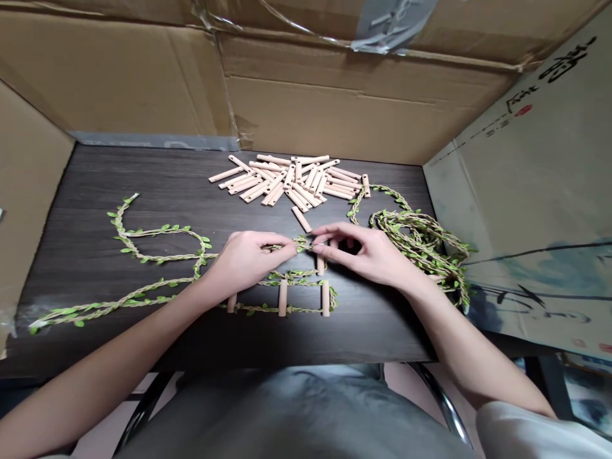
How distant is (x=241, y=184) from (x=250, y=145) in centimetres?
9.8

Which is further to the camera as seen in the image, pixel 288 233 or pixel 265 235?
pixel 288 233

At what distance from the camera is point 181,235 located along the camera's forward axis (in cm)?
29.1

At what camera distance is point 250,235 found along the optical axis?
0.232 m

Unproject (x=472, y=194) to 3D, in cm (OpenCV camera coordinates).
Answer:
(24.4, -6.8, 31.1)

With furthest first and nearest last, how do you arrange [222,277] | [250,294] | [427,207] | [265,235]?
[427,207] → [250,294] → [265,235] → [222,277]

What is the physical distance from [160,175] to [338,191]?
29.3cm

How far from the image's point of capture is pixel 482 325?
0.281m

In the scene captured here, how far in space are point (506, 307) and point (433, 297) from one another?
0.362ft

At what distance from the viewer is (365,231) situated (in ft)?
0.820

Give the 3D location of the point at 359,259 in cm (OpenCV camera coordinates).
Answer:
(6.3, 4.8, 24.7)

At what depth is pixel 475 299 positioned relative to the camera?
29.4cm

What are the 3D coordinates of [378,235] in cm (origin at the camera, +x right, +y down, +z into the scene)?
(8.6, 1.0, 24.6)

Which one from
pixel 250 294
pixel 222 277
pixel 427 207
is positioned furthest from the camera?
pixel 427 207

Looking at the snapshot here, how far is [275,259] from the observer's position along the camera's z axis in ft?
0.773

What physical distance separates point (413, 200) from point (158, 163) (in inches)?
17.52

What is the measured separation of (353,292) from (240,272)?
174mm

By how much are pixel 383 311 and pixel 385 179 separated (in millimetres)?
293

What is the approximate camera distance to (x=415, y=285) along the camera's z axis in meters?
0.235

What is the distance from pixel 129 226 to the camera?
28.7cm

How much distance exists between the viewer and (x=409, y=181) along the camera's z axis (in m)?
0.393

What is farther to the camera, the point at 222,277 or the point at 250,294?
the point at 250,294

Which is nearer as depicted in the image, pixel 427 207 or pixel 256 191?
pixel 256 191
